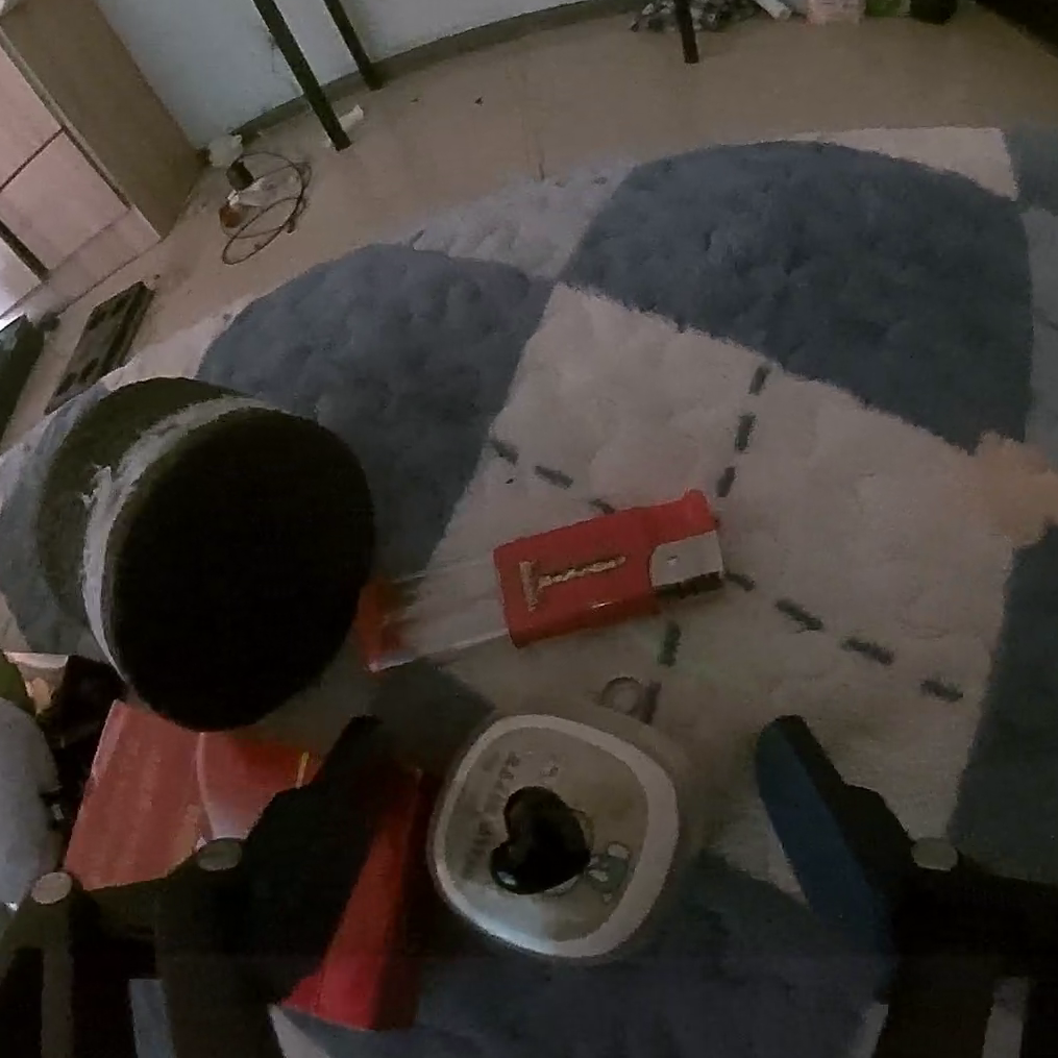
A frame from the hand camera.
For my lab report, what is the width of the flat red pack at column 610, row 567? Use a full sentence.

Width-wise, the flat red pack at column 610, row 567 comes in at 1.0 inches.

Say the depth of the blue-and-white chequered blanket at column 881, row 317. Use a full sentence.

The camera is separated from the blue-and-white chequered blanket at column 881, row 317 by 6.8 inches.

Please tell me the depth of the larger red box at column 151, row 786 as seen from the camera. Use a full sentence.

The distance from the camera to the larger red box at column 151, row 786 is 5.8 inches.

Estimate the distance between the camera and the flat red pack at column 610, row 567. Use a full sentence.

The range from the camera to the flat red pack at column 610, row 567 is 6.2 inches.

